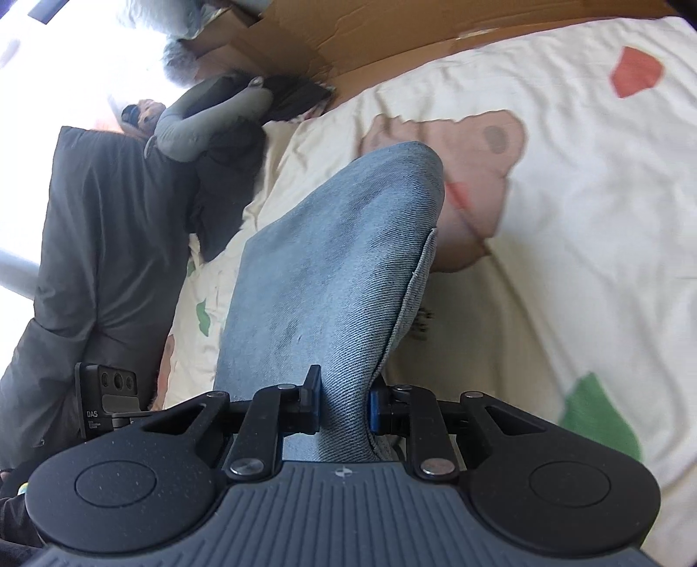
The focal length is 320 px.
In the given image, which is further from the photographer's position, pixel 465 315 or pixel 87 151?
pixel 87 151

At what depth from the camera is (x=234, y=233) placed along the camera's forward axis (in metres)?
0.519

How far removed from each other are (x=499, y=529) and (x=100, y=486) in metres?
0.072

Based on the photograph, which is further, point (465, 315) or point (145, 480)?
point (465, 315)

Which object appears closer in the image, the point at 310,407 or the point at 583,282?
the point at 310,407

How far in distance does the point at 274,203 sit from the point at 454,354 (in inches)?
14.42

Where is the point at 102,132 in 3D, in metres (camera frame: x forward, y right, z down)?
(0.546, -0.587, -0.406)

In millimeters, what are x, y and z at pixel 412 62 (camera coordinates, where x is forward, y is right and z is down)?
(397, 104, -365)

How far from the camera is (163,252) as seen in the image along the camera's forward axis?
0.652 m

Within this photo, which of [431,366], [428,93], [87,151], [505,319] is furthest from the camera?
[87,151]

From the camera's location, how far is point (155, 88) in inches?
23.41

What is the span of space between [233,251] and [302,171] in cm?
16.9

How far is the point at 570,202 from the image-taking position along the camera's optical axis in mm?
175

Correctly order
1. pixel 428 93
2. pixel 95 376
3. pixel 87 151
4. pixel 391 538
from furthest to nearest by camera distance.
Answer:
pixel 87 151 > pixel 428 93 > pixel 95 376 > pixel 391 538

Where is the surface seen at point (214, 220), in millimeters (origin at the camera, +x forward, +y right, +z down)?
(545, -234, -144)

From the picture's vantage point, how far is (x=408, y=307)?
0.121 metres

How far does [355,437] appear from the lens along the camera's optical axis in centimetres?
10.7

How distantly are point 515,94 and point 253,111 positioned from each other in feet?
1.560

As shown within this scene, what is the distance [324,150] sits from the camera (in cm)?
43.3

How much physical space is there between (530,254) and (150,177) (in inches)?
28.41

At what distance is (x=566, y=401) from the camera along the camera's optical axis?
145 mm

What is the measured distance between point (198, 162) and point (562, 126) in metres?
0.608

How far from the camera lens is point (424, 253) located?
0.410 ft
